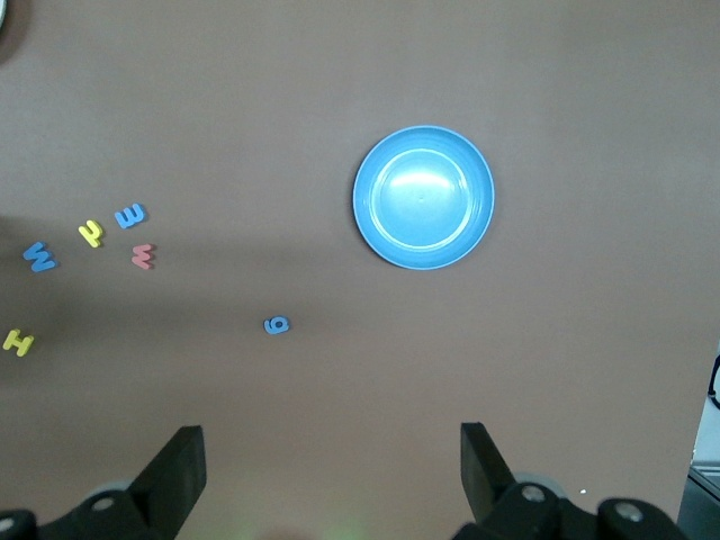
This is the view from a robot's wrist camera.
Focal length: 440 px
> Not the pixel distance, the real one: how far is pixel (135,512) from pixel (318,131), in cm?
55.7cm
> Quick one: how much further out is pixel (318,131) than pixel (135,512), in cm?
49.7cm
> Tell me the distance from the camera to pixel (426,332). Answer in cm.
65.8cm
> Please estimate how far pixel (414,353) lies from pixel (426,332). Answer in cm.
3.8cm
